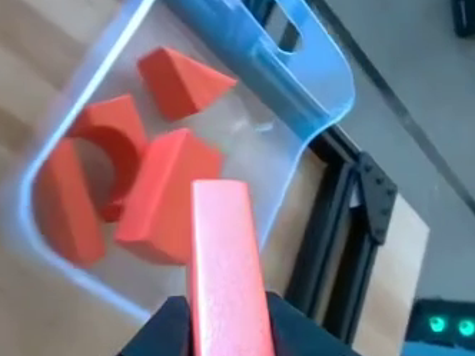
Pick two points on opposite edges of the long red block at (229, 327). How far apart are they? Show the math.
Physical size ~ 1.5 cm
Opposite edges: (191, 329), (271, 326)
Size in the image = sqrt((271 - 191)**2 + (329 - 326)**2) = 80 px
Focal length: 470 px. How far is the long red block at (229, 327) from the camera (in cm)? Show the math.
Distance = focal length * physical size / size in the image = 470 * 1.5 / 80 = 8.8 cm
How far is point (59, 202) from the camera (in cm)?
22.4
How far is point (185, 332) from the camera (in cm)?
8.5
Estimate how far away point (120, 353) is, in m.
0.08
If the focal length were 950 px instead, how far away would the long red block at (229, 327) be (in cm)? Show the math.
Distance = focal length * physical size / size in the image = 950 * 1.5 / 80 = 17.8 cm
